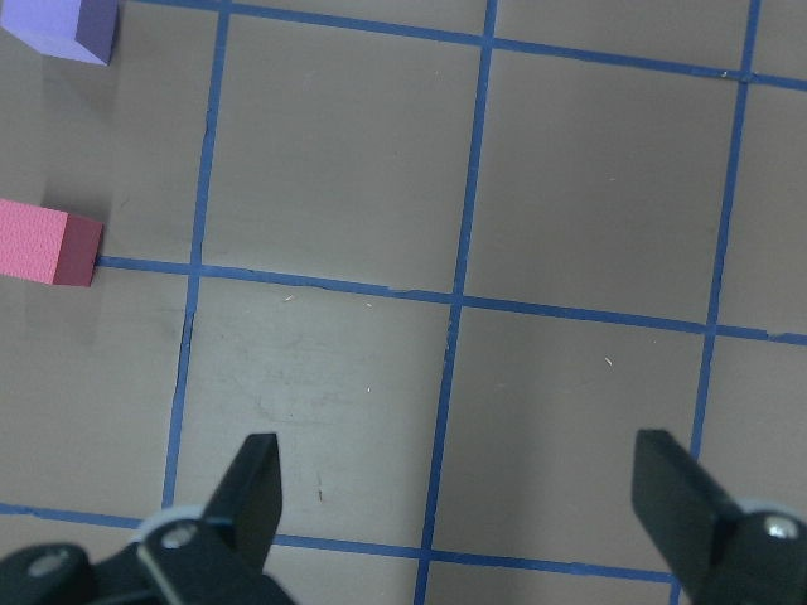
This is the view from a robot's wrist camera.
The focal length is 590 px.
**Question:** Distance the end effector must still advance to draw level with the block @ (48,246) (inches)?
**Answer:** 12.4 inches

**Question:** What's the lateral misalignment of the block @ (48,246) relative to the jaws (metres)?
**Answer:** 0.311 metres left

